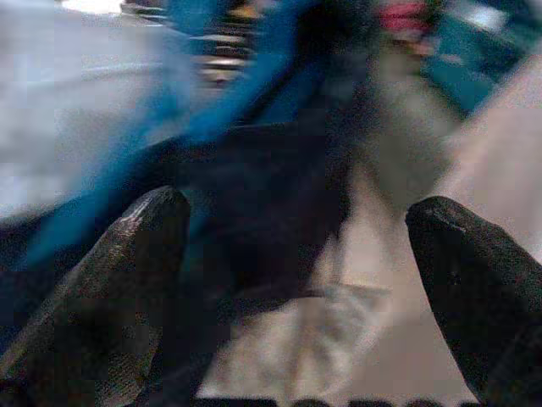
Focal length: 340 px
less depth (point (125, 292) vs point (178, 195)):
point (125, 292)
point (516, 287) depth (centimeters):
6
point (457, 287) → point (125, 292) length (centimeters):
7
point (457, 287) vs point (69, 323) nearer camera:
point (69, 323)
